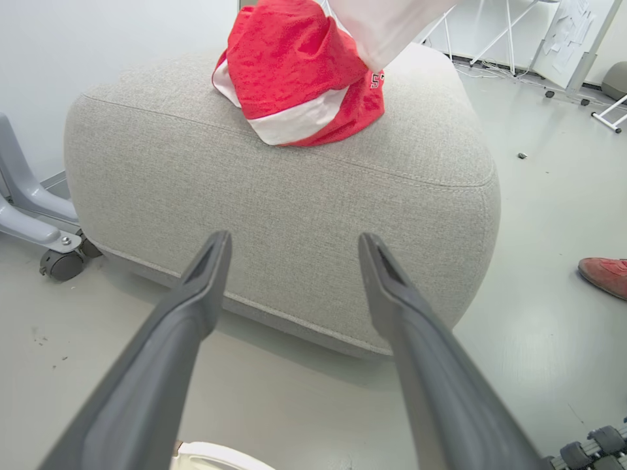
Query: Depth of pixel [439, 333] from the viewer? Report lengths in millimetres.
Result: 72 millimetres
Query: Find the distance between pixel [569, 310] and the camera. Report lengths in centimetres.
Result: 67.1 centimetres
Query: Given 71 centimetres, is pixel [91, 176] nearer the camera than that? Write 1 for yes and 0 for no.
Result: 1
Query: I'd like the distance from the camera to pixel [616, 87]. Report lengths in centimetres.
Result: 290.2 centimetres
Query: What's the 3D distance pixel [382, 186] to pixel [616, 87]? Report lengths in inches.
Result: 154.0 inches
